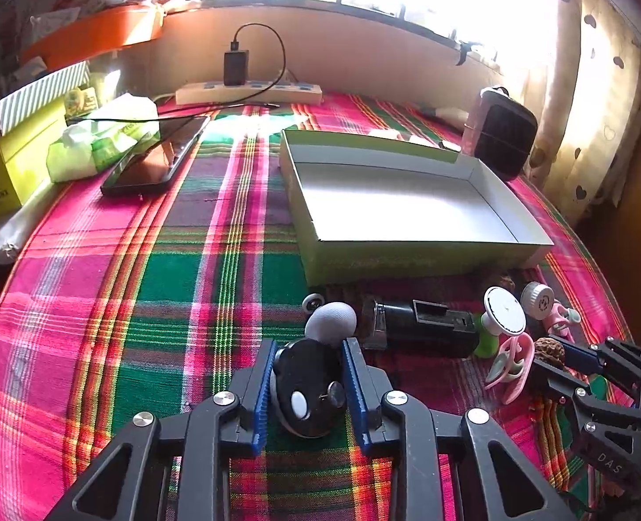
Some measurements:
1. is the spot at pixel (x=310, y=57) behind the spot at pixel (x=199, y=333) depth-wise
Answer in JSON.
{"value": true}
2. Okay, how far behind the spot at pixel (x=293, y=295) does the spot at pixel (x=367, y=106) sit? (in cm) Round it. Answer in JSON.
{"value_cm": 33}
3. Is it the spot at pixel (x=470, y=142) or the spot at pixel (x=154, y=309) that's closer to the camera? Answer in JSON.
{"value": "spot at pixel (x=154, y=309)"}
4. depth of the spot at pixel (x=179, y=170)
(in cm) Round it. Answer in JSON.
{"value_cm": 22}
5. Measure the spot at pixel (x=470, y=142) to the spot at pixel (x=293, y=295), straight line. (in cm) Round it. Answer in JSON.
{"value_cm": 35}
6. For the log: distance between the spot at pixel (x=199, y=333) and the spot at pixel (x=179, y=170)? (in cm) Round it. Answer in JSON.
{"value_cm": 17}
